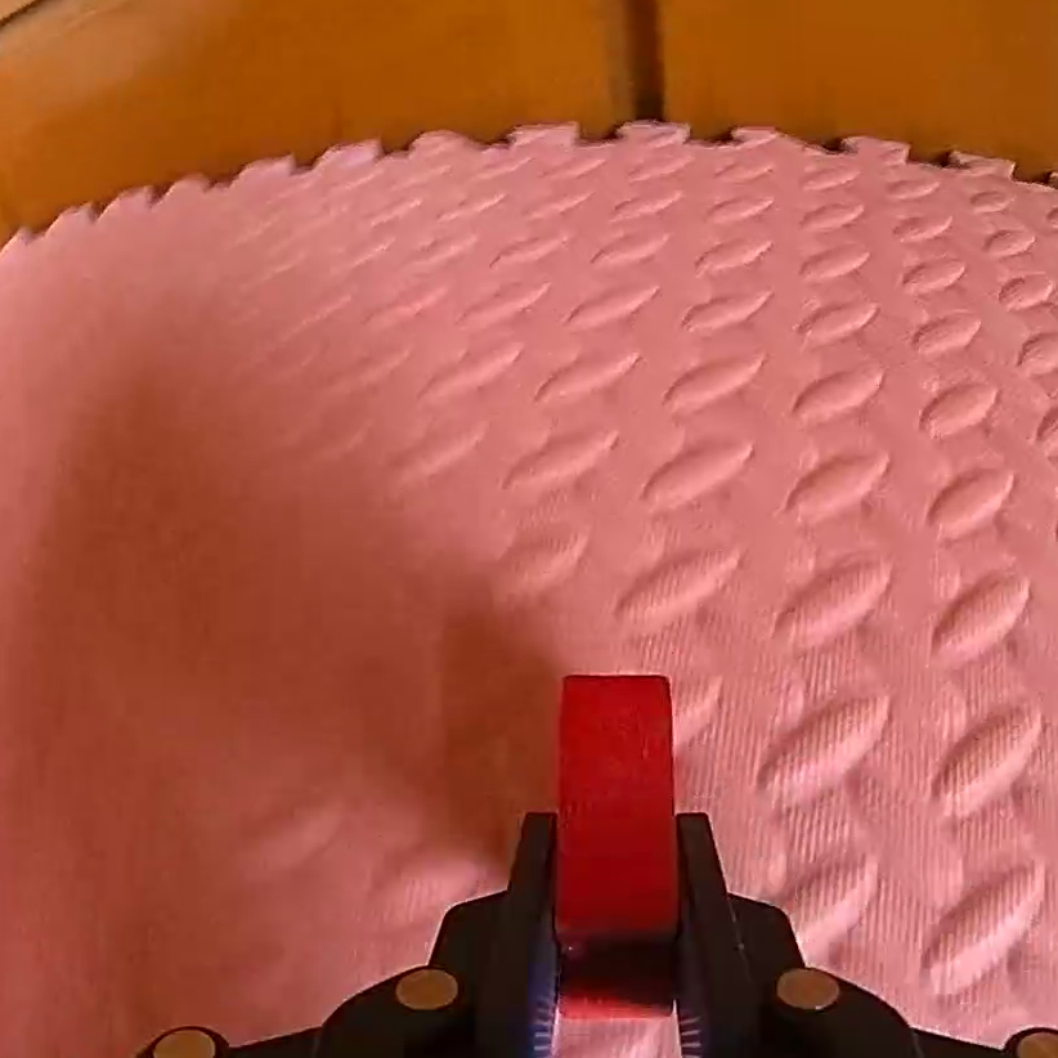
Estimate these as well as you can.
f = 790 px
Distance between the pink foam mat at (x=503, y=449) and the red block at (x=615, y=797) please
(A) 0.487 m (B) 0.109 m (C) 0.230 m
B
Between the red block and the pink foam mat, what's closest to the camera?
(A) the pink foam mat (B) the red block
B
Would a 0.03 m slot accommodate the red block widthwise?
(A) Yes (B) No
A
